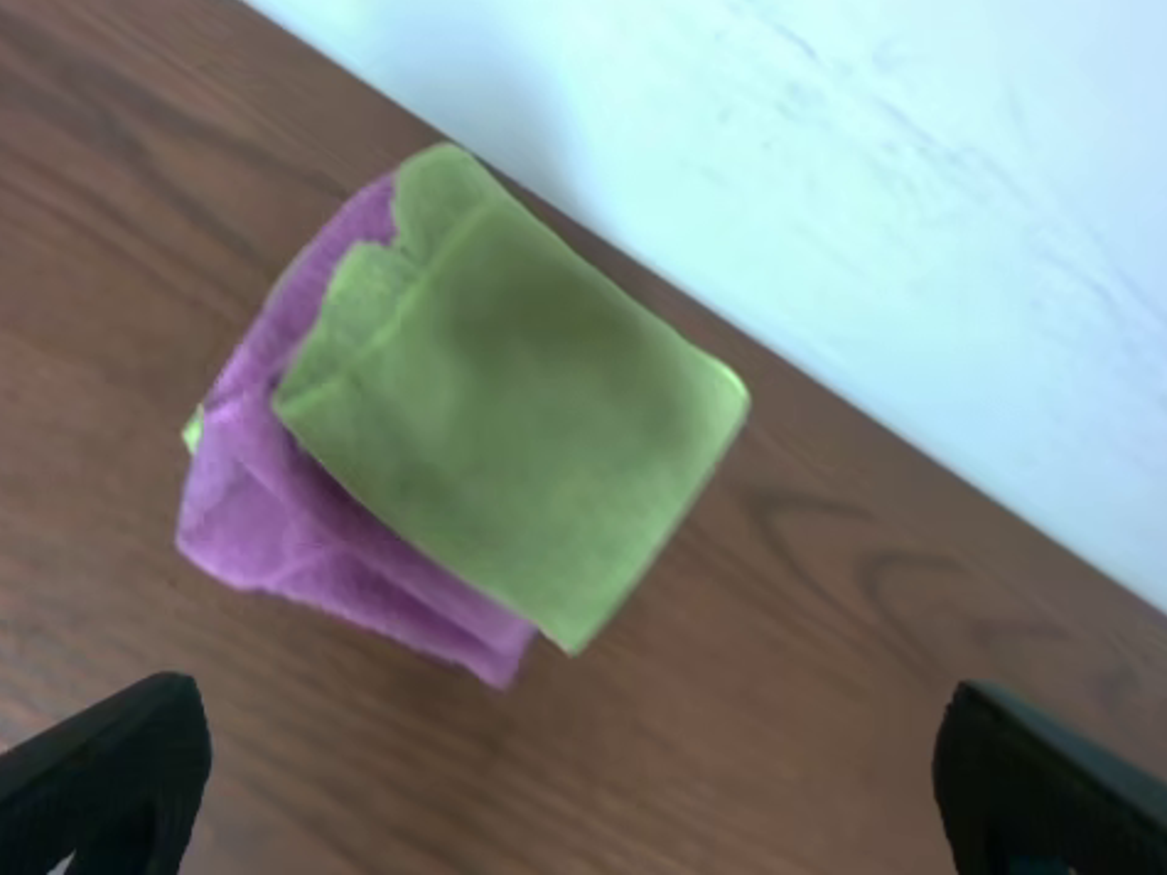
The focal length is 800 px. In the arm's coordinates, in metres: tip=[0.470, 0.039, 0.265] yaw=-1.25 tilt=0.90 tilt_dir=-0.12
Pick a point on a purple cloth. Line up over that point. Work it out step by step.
Purple cloth: at (276, 532)
Where the gripper would land: (244, 708)
Offset right in the picture ≈ -0.003 m
Offset up in the picture ≈ 0.062 m
Picture right, in the arm's axes = (cos(yaw), sin(yaw)) = (cos(-1.25), sin(-1.25)) = (0.315, -0.949)
Picture up, in the arm's axes = (-sin(yaw), cos(yaw)) = (0.949, 0.315)
Move = offset right × picture right + offset up × picture up = -0.003 × (0.315, -0.949) + 0.062 × (0.949, 0.315) = (0.058, 0.022) m
New position = tip + move = (0.470, 0.039) + (0.058, 0.022) = (0.528, 0.061) m
Distance to move = √(0.058² + 0.022²) = 0.062 m
Lined up before the move (within 0.02 m)? 0.062 ≥ 0.02, so no
